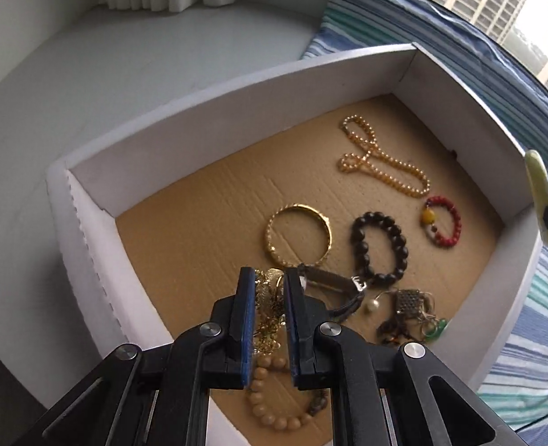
(1) Depth estimate for pixel [220, 431], please. Use m. Answer in a sentence.
Solution: The estimated depth of pixel [220, 431] from the camera is 0.151 meters.
(2) How far is pixel [206, 121] from me, looking through this camera, in m? Answer in a sentence.
Solution: The photo places pixel [206, 121] at a depth of 0.219 meters.
(3) How far is it from pixel [116, 342] over to pixel [206, 121], in m? Answer in a sentence.
Solution: Pixel [116, 342] and pixel [206, 121] sit about 0.182 meters from each other.
(4) What's the distance to pixel [116, 342] from the camera position, in m? Answer in a sentence.
Solution: Pixel [116, 342] is at a depth of 0.118 meters.
(5) Estimate how far from the lens pixel [316, 317] is. Use m. Answer in a sentence.
Solution: The z-distance from the camera to pixel [316, 317] is 0.090 meters.
(6) Depth reading at pixel [159, 262], in m? Answer in a sentence.
Solution: The distance between the lens and pixel [159, 262] is 0.235 meters.
(7) i need the depth for pixel [343, 35]
Use m. Answer in a sentence.
Solution: The z-distance from the camera to pixel [343, 35] is 0.444 meters.
